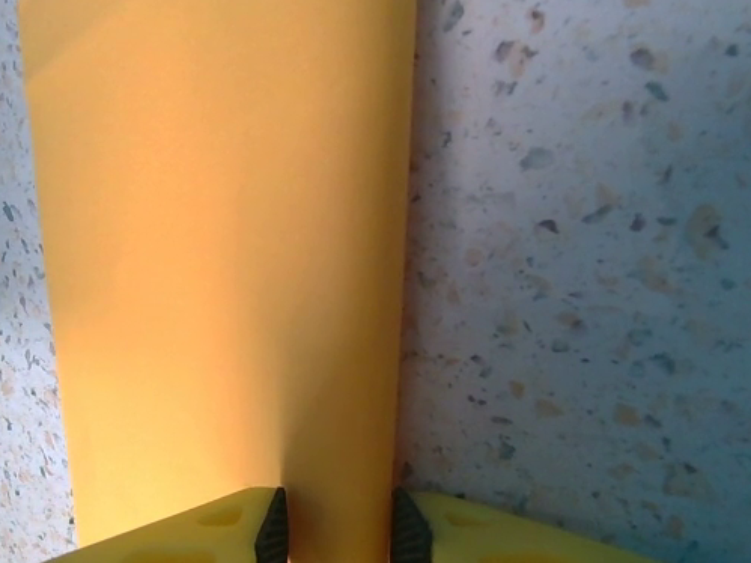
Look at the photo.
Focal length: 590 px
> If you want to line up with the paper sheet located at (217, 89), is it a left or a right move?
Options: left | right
left
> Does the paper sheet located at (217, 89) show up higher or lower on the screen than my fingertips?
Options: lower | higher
higher
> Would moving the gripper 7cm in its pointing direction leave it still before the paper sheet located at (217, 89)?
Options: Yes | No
No
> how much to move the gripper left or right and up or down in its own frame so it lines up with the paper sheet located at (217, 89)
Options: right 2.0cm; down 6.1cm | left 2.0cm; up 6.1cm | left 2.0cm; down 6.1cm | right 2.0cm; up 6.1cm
left 2.0cm; up 6.1cm
